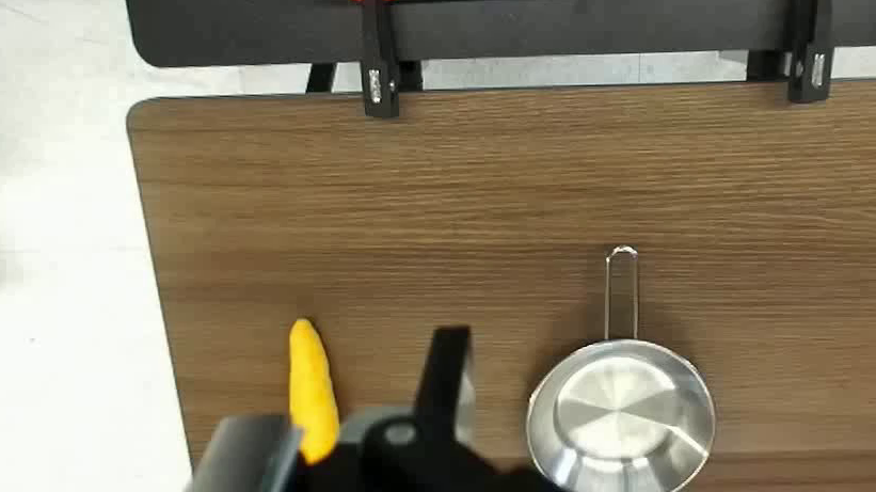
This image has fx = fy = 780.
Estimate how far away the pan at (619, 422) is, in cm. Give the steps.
Physical size ≈ 11.9 cm
Edges: (571, 354), (715, 432)
Size in the image = √((715 - 571)² + (432 - 354)²) = 164 px
Distance = focal length × physical size / size in the image = 780 × 11.9 / 164 = 56.6 cm
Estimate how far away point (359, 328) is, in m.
0.567
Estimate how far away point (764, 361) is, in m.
0.575
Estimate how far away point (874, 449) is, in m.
0.599
